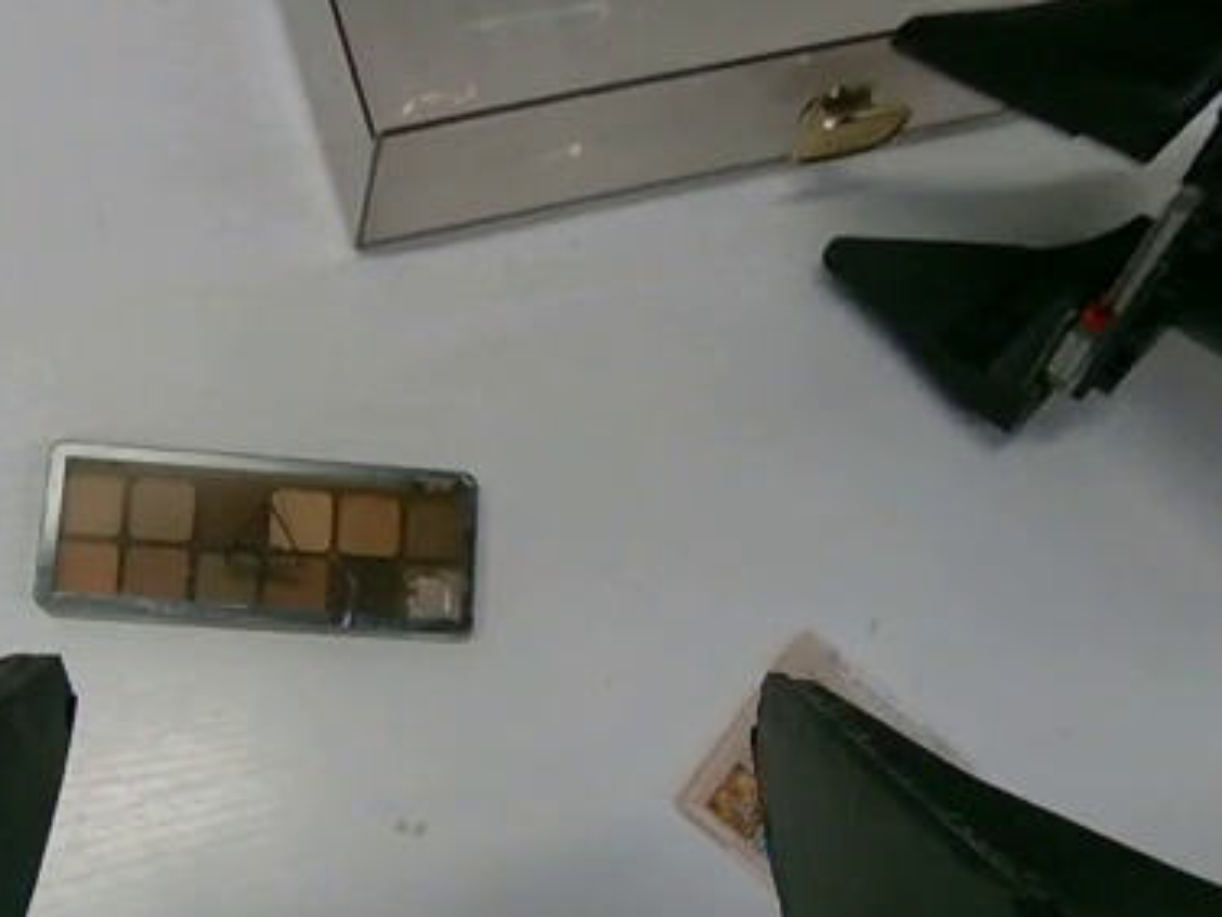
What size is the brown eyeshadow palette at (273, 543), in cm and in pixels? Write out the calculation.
Physical span ≈ 12.9 cm
Opposite edges: (43, 527), (474, 558)
Span in pixels = √((474 − 43)² + (558 − 527)²) = 432 px
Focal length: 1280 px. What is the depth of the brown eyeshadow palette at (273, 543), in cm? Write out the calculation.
Distance from the camera = focal length × physical span ÷ span in pixels = 1280 × 12.9 ÷ 432 = 38.2 cm
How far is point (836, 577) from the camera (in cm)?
41.5
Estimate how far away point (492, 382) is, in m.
0.41
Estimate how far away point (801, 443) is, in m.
0.42
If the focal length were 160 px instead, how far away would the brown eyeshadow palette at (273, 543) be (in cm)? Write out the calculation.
Distance from the camera = focal length × physical span ÷ span in pixels = 160 × 12.9 ÷ 432 = 4.8 cm
